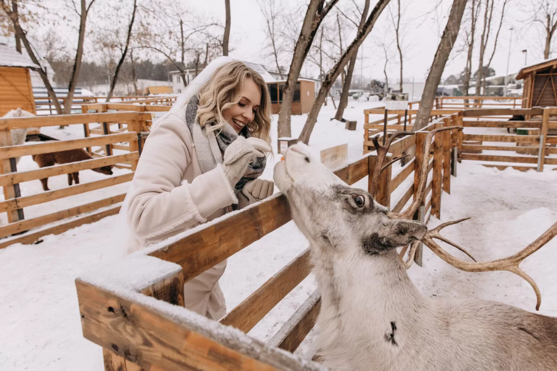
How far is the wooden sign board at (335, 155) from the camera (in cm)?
305.3
